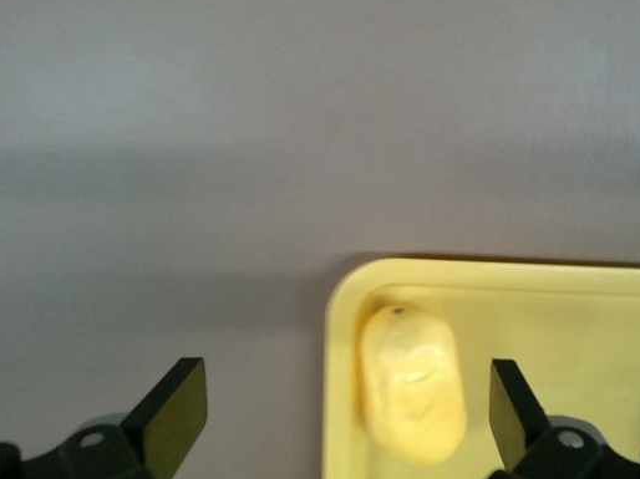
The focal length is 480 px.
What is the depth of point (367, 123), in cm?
24.8
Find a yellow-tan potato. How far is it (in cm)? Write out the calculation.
Location: (410, 388)
Endpoints: (406, 307), (418, 463)
Size in the image = √((418 − 406)² + (463 − 307)²) = 156 px
Physical size ≈ 7.9 cm
Depth = focal length × physical size ÷ size in the image = 480 × 7.9 ÷ 156 = 24.3 cm
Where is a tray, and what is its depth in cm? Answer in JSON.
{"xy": [575, 316], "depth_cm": 26.0}
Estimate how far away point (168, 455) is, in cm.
12.4
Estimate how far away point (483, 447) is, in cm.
26.7
